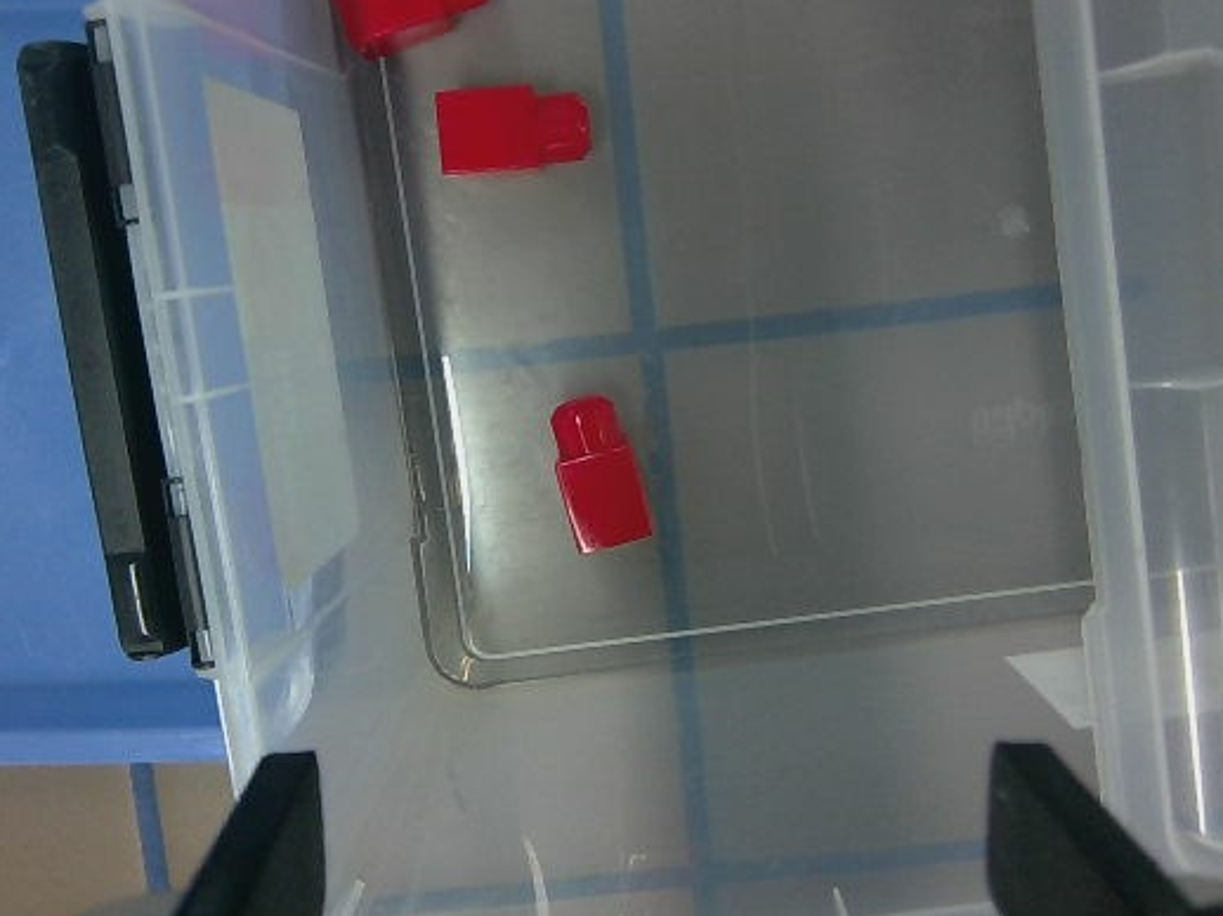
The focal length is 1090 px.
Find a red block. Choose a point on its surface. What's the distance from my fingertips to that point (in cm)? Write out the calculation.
Where the fingertips would meet: pixel (648, 770), depth ~ 16.0 cm
Red block: pixel (496, 126), depth ~ 40.9 cm
Ahead = object depth - fingertip depth = 40.9 - 16.0 = 24.9 cm
Right of the fingertips ~ -3.7 cm
Down from the fingertips ~ -15.1 cm
Total distance = sqrt(ahead**2 + right**2 + down**2) = sqrt(24.9**2 + (-3.7)**2 + (-15.1)**2) = 29.4 cm
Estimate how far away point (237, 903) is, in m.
0.111
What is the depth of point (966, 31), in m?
0.436
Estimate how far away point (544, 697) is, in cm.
46.5
